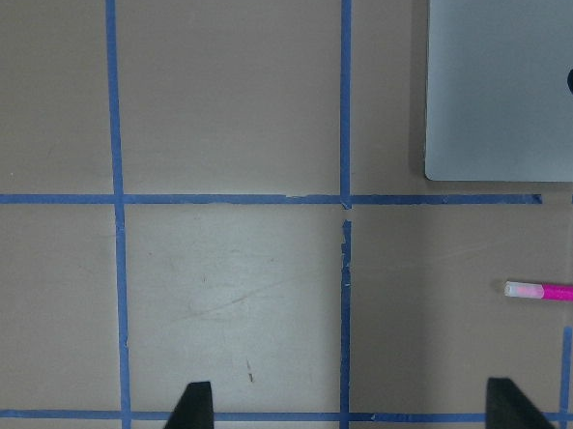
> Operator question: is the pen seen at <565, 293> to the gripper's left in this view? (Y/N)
N.
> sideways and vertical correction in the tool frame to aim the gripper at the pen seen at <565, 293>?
The alignment correction needed for the pen seen at <565, 293> in the gripper's own frame is 0.252 metres right and 0.045 metres down.
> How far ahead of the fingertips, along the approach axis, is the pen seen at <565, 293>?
The approach depth from the fingertips to the pen seen at <565, 293> is about 0.309 metres.
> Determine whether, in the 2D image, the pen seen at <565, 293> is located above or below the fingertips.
The pen seen at <565, 293> appears above the fingertips in the 2D image.
